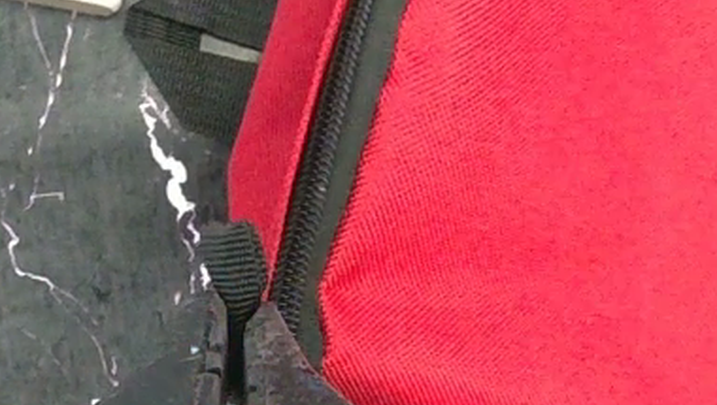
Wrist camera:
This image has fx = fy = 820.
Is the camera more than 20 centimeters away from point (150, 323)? yes
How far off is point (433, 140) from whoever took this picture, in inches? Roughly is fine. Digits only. 7
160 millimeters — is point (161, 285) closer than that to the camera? no
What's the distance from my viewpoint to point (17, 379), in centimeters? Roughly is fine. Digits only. 25
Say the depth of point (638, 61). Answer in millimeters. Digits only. 213
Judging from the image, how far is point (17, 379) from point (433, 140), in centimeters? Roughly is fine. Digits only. 16
